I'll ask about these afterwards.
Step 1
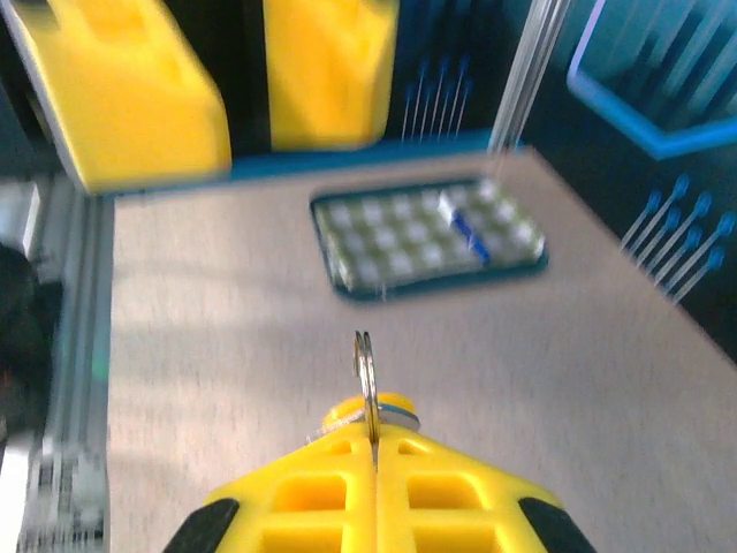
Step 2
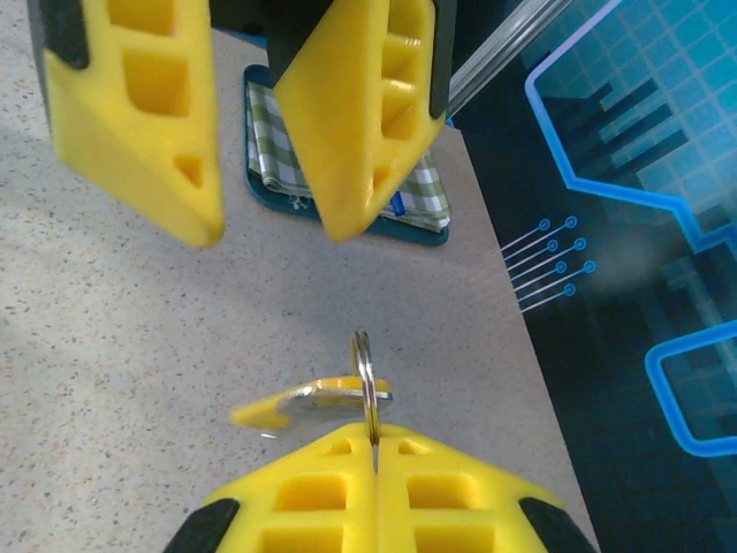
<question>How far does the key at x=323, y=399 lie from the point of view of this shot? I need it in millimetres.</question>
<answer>100</answer>
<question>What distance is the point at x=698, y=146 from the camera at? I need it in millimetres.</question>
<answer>543</answer>
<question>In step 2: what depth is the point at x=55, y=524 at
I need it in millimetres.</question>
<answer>291</answer>
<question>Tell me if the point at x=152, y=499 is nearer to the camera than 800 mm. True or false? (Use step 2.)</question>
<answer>True</answer>
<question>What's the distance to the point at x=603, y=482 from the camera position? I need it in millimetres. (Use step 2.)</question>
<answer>586</answer>
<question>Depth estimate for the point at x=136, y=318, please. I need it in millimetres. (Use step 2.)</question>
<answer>374</answer>
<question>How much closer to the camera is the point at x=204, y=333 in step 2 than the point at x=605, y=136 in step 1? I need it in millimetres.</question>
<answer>272</answer>
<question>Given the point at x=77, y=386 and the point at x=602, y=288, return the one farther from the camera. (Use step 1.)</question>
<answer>point at x=602, y=288</answer>
